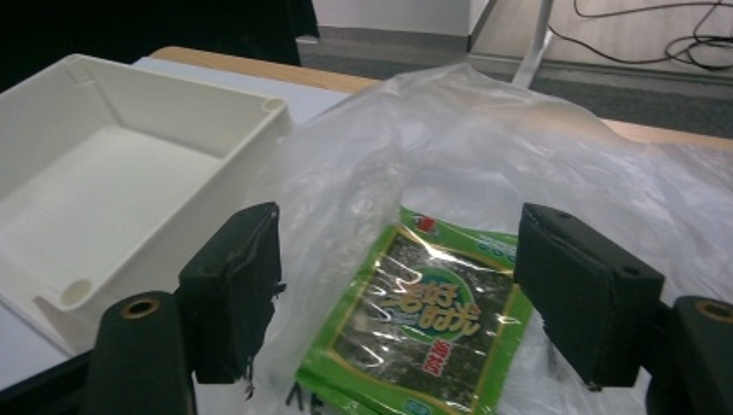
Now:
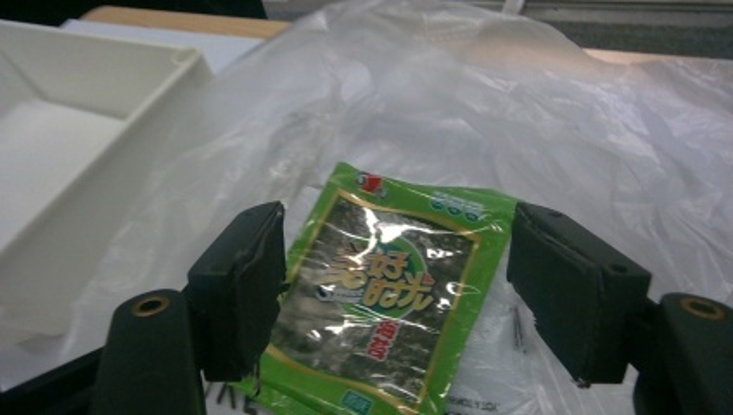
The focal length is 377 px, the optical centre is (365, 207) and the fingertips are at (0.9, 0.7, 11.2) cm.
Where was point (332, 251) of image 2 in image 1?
[392, 280]
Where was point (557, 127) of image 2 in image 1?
[589, 189]
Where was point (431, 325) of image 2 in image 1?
[478, 348]
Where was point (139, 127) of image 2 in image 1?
[232, 164]
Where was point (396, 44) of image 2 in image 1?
[455, 110]
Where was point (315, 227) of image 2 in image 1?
[377, 258]
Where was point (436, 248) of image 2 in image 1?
[481, 283]
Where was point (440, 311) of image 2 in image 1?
[486, 337]
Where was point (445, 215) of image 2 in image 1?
[490, 256]
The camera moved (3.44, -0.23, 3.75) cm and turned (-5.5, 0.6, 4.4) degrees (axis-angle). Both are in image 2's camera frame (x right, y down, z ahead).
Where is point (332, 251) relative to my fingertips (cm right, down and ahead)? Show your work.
Match in image 1: (392, 280)
Lens distortion: small
With the camera's turn undone = (392, 280) rotated by (5.5, -0.6, -4.4) degrees = (392, 241)
Parallax in x = 392 − 332 = 60 px
Pixels from centre = 392 − 365 = 27 px
Depth = (focal length × move right − pixels from centre × move ahead) / parallax = (377 × 3.44 − 27 × 3.75) / 60 = (1296.88 − 101.25) / 60 = 1195.63 / 60 = 19.9 cm
Right of the camera = (x − centre x) × depth / focal length = (332 − 365) × 19.9 / 377 = -1.7 cm
Down from the camera = (y − centre y) × depth / focal length = (251 − 207) × 19.9 / 377 = 2.3 cm
From the fingertips = (right, down, depth) − fingertips = (-1.7, 2.3, 19.9) − (0.9, 0.7, 11.2) = (-2.6, 1.6, 8.7) cm
Between the fingers? no
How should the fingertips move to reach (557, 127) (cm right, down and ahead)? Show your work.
Match in image 1: (589, 189)
Lens distortion: small
With the camera's turn undone = (589, 189) rotated by (5.5, -0.6, -4.4) degrees = (583, 136)
Parallax in x = 583 − 557 = 26 px
Pixels from centre = 583 − 365 = 218 px
Depth = (focal length × move right − pixels from centre × move ahead) / parallax = (377 × 3.44 − 218 × 3.75) / 26 = (1296.88 − 817.5) / 26 = 479.38 / 26 = 18.4 cm
Right of the camera = (x − centre x) × depth / focal length = (557 − 365) × 18.4 / 377 = 9.4 cm
Down from the camera = (y − centre y) × depth / focal length = (127 − 207) × 18.4 / 377 = -3.9 cm
From the fingertips = (right, down, depth) − fingertips = (9.4, -3.9, 18.4) − (0.9, 0.7, 11.2) = (8.5, -4.6, 7.2) cm
Between the fingers? no
